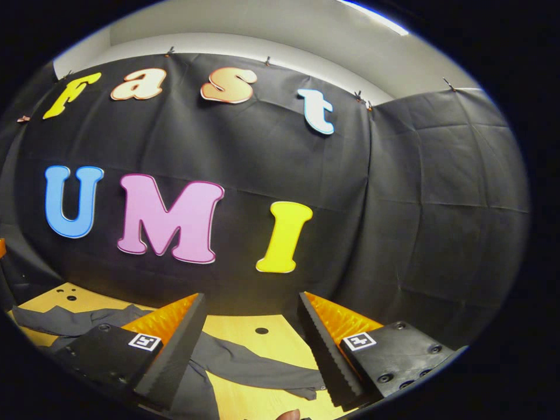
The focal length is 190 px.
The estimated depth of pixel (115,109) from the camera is 41.4 centimetres.
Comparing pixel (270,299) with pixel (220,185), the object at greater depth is pixel (270,299).
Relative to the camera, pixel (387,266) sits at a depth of 63.4 centimetres.
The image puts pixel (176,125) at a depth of 54.4 centimetres.
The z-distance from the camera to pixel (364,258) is 71.8 centimetres.
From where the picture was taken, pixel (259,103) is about 68.6 centimetres away.
